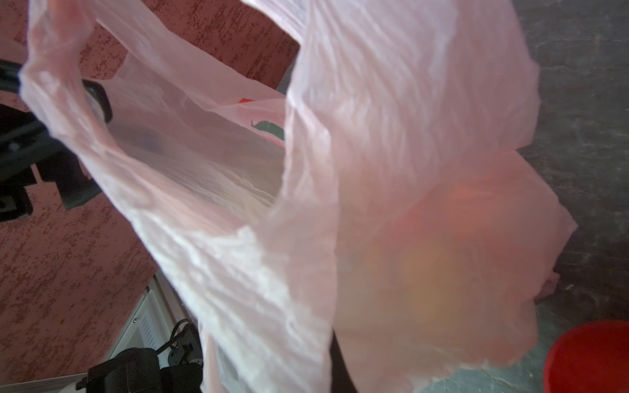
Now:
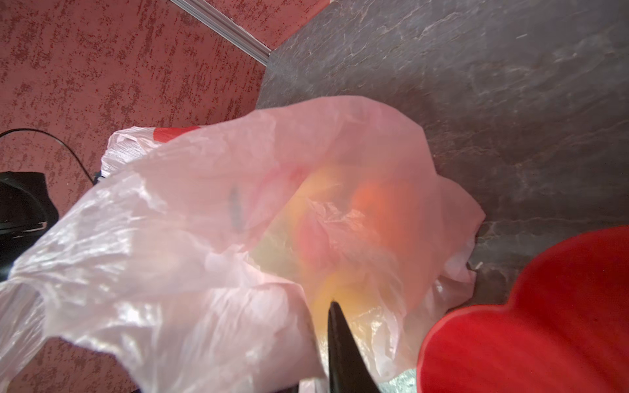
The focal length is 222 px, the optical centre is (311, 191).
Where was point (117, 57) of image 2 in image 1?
out of view
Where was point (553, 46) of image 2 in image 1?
out of view
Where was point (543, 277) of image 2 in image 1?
out of view
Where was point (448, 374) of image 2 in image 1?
[570, 375]
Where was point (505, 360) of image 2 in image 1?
out of view
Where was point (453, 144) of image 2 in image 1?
[551, 179]
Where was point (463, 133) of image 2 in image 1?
[563, 173]
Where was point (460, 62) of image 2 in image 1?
[566, 111]
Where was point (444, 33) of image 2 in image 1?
[549, 80]
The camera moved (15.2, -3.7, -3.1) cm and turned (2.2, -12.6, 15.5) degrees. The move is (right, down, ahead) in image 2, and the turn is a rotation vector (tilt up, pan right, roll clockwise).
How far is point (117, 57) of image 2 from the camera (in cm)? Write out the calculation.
Same point in image 1: out of view, so can't triangulate
Depth by eye ~ 50.5 cm
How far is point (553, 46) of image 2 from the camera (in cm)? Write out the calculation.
Same point in image 1: out of view, so can't triangulate
Depth by eye ~ 16.5 cm
